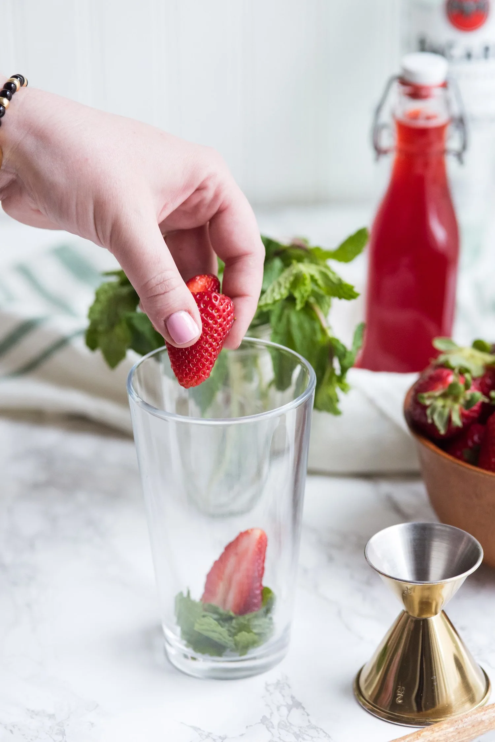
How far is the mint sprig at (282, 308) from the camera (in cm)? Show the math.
Edge pixels: (87, 325), (364, 324)
Real size: about 13.9 cm
Apparent size = sqrt((364 - 87)^2 + (325 - 324)^2) = 277 px
Focal length: about 1530 px
Distance from the camera = focal length * real size / apparent size = 1530 * 13.9 / 277 = 76.8 cm
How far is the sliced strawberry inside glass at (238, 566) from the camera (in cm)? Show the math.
Edge pixels: (241, 532), (241, 615)
Real size: about 3.7 cm
Apparent size = 615 - 532 = 83 px
Distance from the camera = focal length * real size / apparent size = 1530 * 3.7 / 83 = 68.2 cm
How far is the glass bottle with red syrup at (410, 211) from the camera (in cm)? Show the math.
Edge pixels: (426, 52), (404, 371)
Real size: about 18.3 cm
Apparent size = sqrt((426 - 404)^2 + (371 - 52)^2) = 320 px
Distance from the camera = focal length * real size / apparent size = 1530 * 18.3 / 320 = 87.5 cm
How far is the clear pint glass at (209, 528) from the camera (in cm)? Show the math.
Edge pixels: (221, 352), (260, 673)
Real size: about 14.3 cm
Apparent size = sqrt((260 - 221)^2 + (673 - 352)^2) = 323 px
Distance from the camera = focal length * real size / apparent size = 1530 * 14.3 / 323 = 67.7 cm
